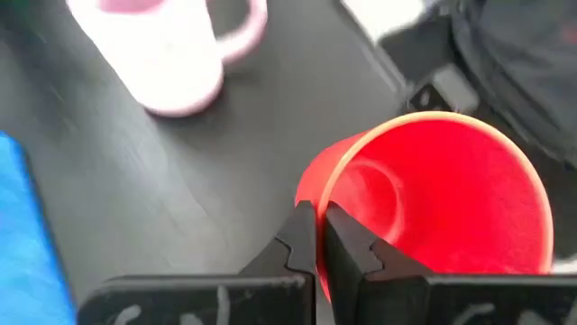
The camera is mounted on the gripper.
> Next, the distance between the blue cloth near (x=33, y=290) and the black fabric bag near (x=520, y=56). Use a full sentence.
The distance from the blue cloth near (x=33, y=290) to the black fabric bag near (x=520, y=56) is 73.0 centimetres.
